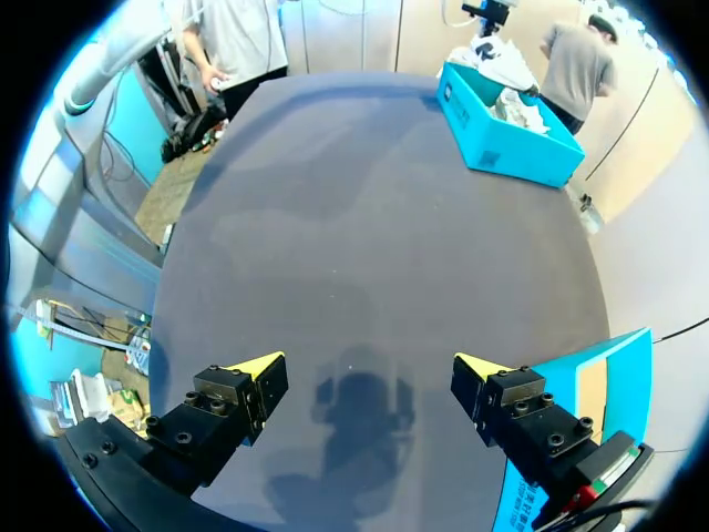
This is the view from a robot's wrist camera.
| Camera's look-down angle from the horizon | 67° |
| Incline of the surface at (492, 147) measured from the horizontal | 89° |
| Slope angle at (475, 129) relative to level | 90° |
